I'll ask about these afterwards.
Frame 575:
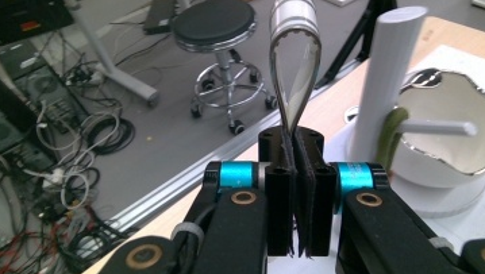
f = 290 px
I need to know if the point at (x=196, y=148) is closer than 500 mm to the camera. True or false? false
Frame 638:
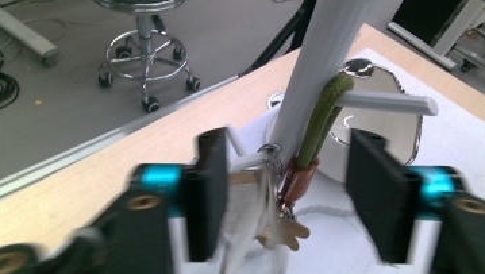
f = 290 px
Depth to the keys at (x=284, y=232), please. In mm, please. 228
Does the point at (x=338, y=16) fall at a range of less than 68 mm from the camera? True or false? false
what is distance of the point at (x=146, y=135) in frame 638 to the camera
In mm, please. 364
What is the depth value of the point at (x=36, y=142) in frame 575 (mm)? 1273
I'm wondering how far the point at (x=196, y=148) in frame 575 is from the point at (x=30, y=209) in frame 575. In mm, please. 667
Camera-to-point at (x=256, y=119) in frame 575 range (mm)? 1326
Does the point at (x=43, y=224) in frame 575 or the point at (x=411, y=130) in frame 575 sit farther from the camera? point at (x=43, y=224) in frame 575
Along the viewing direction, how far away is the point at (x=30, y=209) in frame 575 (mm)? 1164
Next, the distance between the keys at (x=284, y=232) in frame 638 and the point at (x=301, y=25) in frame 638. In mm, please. 1151
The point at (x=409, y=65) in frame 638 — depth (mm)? 536
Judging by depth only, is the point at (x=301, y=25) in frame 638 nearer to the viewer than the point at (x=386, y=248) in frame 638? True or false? false
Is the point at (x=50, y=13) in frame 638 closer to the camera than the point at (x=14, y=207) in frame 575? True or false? false
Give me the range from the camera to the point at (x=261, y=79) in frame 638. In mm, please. 457
